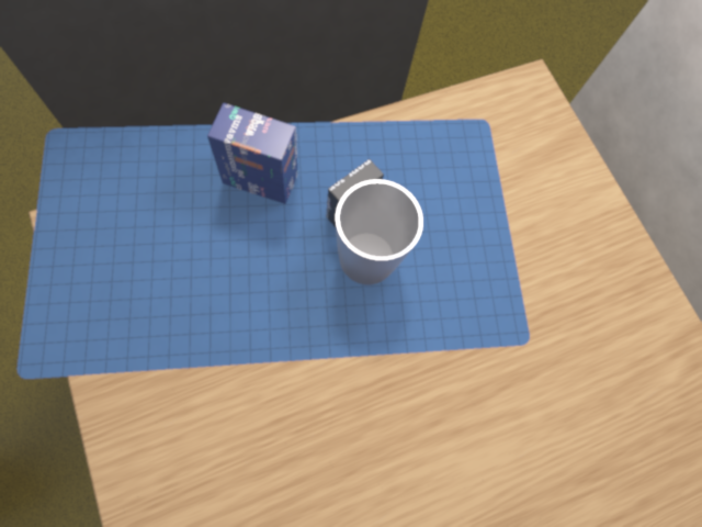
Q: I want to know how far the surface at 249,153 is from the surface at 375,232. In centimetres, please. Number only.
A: 18
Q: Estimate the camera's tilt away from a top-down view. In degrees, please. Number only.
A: 20
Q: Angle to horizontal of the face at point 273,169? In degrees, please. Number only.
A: 90
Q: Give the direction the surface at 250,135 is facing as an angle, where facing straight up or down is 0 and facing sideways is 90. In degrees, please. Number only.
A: 0
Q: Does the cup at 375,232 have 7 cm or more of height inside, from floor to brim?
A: yes
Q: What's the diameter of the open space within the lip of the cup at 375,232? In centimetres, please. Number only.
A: 8
